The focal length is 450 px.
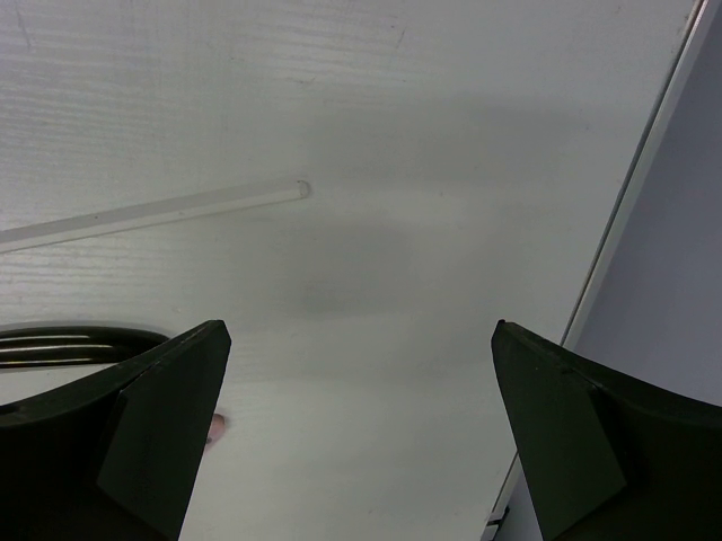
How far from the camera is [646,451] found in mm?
68

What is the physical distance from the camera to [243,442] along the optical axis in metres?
0.243

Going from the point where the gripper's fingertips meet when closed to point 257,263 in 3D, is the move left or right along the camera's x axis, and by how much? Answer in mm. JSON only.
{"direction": "left", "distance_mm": 44}

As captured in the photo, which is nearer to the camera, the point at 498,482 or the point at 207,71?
the point at 207,71

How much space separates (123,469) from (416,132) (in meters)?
0.157

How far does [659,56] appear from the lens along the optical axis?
199 mm

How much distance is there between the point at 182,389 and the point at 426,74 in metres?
0.145

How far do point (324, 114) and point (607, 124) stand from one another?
136mm

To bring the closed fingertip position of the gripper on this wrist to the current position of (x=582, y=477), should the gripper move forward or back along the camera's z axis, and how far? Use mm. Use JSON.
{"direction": "back", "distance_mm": 61}

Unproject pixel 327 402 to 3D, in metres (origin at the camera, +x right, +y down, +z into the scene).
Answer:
(-0.016, 0.074, 0.245)

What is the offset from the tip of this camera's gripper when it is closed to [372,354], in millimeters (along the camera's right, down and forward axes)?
(8, 25, 88)

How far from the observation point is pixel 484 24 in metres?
0.173

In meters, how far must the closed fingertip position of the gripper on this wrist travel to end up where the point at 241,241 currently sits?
0.071

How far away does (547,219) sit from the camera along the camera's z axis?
0.225 metres

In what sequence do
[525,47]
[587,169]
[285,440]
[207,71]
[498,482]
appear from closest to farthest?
[207,71], [525,47], [587,169], [285,440], [498,482]

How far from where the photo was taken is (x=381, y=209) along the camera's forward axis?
199 mm

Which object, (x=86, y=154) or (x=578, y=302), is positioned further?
(x=578, y=302)

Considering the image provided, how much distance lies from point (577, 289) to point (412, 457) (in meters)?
0.146

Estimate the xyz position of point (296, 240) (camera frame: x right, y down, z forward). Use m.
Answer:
(-0.027, -0.012, 0.195)

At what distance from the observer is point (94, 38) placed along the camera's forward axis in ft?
0.474

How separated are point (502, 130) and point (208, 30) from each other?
0.126 m

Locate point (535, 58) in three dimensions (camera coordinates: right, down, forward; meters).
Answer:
(0.075, -0.088, 0.185)

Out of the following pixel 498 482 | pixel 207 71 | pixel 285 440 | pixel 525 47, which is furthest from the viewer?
pixel 498 482

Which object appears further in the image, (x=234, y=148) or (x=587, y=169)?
(x=587, y=169)

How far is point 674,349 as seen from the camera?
25.1cm

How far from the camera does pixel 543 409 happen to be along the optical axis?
0.107 m

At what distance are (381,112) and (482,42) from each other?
4.9cm
